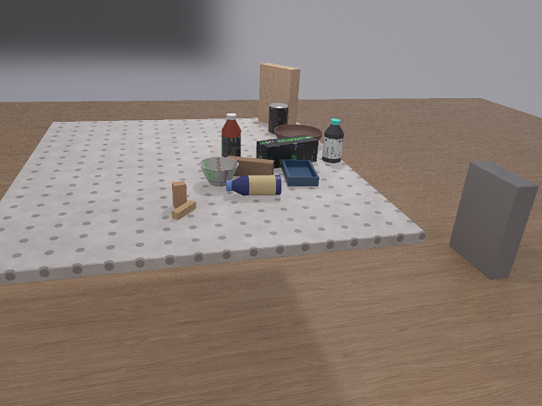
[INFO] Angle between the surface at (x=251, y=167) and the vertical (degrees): 0
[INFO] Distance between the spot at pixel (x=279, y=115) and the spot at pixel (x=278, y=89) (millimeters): 145
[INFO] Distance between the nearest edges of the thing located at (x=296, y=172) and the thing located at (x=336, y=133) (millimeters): 88
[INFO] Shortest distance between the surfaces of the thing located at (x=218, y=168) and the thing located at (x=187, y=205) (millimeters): 126
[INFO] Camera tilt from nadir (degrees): 65
